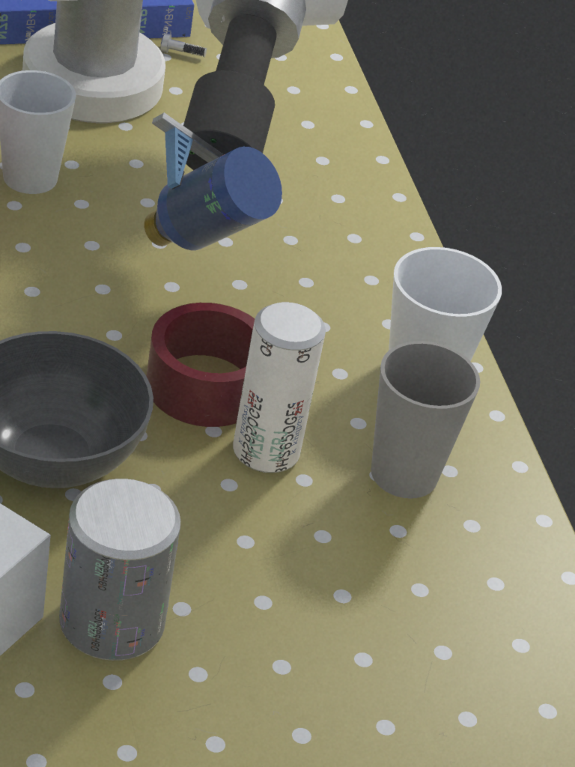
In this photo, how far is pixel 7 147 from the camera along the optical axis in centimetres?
165.2

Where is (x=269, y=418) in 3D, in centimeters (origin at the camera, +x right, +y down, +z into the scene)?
(-1.4, 2.6, 141.6)

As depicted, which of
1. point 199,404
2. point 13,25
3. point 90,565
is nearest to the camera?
point 90,565

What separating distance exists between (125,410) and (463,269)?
307mm

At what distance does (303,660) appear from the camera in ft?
4.340

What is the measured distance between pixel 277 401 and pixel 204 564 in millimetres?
133

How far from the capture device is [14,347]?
1443 mm

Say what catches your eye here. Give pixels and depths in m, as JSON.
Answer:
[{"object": "bottle", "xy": [216, 201], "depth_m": 1.474}]

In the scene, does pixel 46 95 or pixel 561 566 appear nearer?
pixel 561 566

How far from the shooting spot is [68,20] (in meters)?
1.744

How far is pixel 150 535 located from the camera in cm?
123.9

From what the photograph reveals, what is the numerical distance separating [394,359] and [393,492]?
10.6 centimetres

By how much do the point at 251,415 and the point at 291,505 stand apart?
0.076 metres

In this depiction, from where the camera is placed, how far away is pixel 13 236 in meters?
1.632

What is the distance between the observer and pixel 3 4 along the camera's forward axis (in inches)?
72.33

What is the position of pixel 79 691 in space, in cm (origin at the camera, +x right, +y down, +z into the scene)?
(-14.0, 20.8, 127.3)

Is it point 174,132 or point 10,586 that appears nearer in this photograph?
point 10,586

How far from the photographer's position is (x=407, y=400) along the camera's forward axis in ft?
4.542
